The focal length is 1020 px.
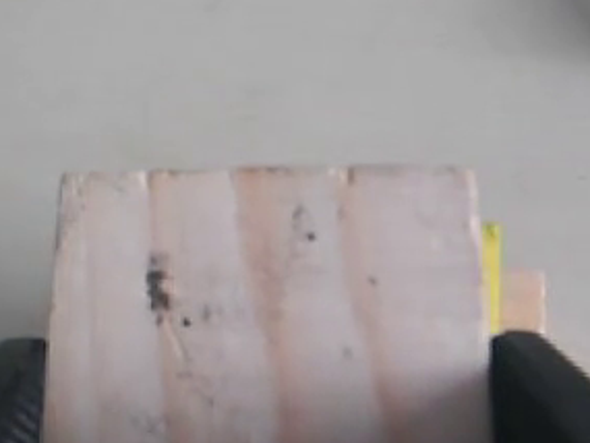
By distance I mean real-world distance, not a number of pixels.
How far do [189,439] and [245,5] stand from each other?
0.868 ft

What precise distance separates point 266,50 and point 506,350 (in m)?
0.239

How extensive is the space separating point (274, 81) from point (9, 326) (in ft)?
0.379

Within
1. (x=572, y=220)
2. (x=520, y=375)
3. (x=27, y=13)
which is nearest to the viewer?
(x=520, y=375)

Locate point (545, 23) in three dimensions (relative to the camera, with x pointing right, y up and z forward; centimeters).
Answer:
(7.9, 6.3, 32.3)

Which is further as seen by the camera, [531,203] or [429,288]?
[531,203]

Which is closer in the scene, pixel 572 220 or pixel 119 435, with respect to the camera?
pixel 119 435

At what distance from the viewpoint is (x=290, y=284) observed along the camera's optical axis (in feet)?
0.363

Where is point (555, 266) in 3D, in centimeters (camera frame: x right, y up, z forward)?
(7.6, -1.3, 30.5)

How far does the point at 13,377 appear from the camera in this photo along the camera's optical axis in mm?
106

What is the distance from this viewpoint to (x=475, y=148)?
0.317m

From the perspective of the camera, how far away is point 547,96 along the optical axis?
0.318 metres

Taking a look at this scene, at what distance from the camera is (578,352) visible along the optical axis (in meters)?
0.299

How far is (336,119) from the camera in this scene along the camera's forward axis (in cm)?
32.7

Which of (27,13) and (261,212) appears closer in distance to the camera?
(261,212)

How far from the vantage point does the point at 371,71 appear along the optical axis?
0.329 m

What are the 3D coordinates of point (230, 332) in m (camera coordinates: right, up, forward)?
(-0.007, -0.012, 0.110)

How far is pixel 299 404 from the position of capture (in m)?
0.105

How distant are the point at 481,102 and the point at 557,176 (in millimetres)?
33

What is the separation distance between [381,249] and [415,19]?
0.761 ft

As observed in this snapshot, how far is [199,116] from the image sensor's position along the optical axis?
333mm

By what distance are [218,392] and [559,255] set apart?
217mm

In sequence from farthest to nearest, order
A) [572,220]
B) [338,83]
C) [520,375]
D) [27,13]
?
[27,13]
[338,83]
[572,220]
[520,375]
